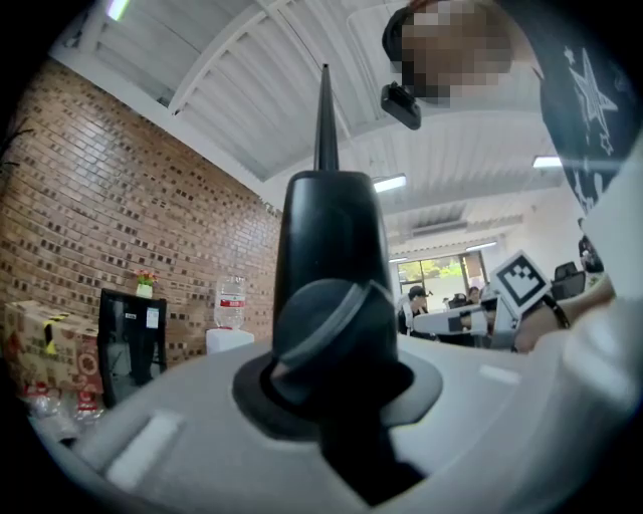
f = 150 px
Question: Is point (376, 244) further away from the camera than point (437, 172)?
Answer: no

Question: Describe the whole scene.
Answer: A black gripper part with a thin pointed tip stands in the middle of a fisheye view of a room with a white ceiling and a tiled, brick-like wall. On the left are a cardboard box, a black panel-like object, a small flower pot and a large clear bottle. On the right, a person in a dark shirt with star designs leans over, near a white device with a square black-and-white marker, and other people are in the background.

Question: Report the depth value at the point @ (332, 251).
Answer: Its depth is about 0.2ft.

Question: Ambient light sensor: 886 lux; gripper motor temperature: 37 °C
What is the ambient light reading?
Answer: 886 lux

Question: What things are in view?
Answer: Black gripper part, cardboard box, clear bottle, flowers, square marker, people, ceiling lights

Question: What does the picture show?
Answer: It shows a wrist or gripper camera's view of a room with a brick-patterned wall, a person leaning in at the right and other people in the background.

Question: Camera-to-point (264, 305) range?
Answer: Depth: 5.1ft.

